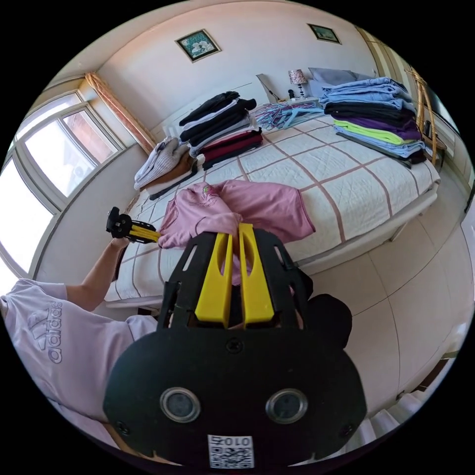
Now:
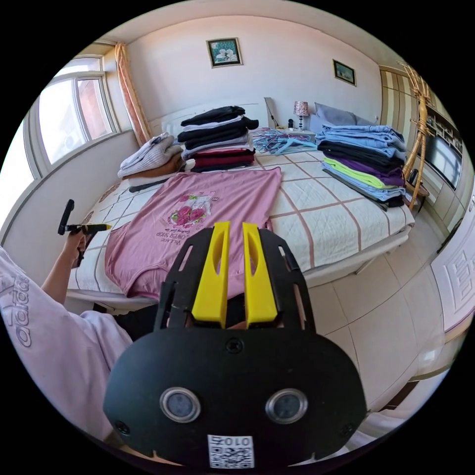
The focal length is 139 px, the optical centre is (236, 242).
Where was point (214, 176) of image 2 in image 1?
[226, 166]
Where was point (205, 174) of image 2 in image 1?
[217, 166]
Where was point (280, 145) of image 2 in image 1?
[286, 117]
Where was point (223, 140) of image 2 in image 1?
[226, 127]
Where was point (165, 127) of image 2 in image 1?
[168, 131]
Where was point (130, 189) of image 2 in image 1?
[151, 198]
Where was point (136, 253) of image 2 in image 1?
[167, 256]
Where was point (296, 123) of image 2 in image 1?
[297, 92]
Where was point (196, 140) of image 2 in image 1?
[199, 135]
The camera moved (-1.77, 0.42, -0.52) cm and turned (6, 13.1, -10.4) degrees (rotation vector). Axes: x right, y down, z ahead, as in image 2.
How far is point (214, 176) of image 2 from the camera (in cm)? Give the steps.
Same point in image 1: (226, 166)
Lens distortion: too large to triangulate
Estimated depth ≈ 59.9 cm
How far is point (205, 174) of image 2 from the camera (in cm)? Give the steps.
Same point in image 1: (217, 166)
Lens distortion: too large to triangulate
Estimated depth ≈ 63.4 cm
